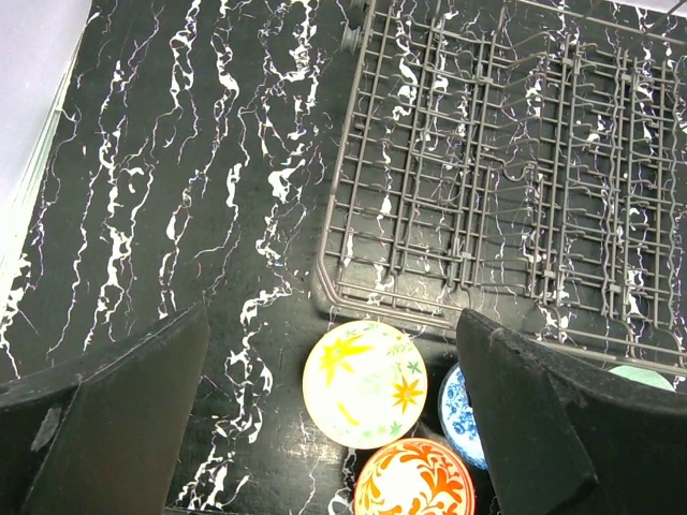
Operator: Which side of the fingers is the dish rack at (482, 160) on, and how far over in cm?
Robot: Right 18.1 cm.
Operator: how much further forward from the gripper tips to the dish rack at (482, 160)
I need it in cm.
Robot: 34.9 cm.
